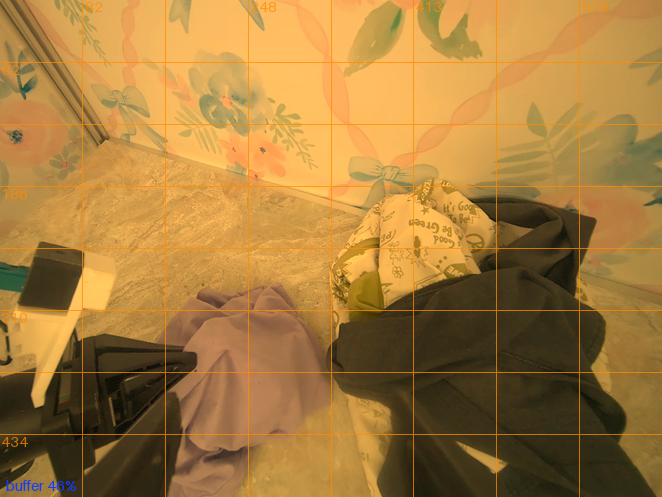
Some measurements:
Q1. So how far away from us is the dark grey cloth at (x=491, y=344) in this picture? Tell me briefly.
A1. It's roughly 305 millimeters from the lens.

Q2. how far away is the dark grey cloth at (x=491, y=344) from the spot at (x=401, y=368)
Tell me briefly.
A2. Roughly 90 millimeters.

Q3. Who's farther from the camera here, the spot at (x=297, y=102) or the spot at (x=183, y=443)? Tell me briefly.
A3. The spot at (x=297, y=102).

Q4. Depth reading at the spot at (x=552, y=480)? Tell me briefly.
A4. Maybe 268 millimeters.

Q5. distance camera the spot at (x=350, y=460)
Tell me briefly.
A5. Somewhere near 343 millimeters.

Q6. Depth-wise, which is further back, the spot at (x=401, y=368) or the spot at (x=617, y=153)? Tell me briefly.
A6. I think the spot at (x=617, y=153).

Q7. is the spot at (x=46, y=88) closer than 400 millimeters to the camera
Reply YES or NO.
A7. NO

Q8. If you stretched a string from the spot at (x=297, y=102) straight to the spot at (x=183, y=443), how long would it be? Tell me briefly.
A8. roughly 451 millimeters

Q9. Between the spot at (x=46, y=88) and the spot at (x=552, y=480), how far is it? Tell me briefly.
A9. Close to 945 millimeters.

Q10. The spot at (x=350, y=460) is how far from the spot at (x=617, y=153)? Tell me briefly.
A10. approx 467 millimeters

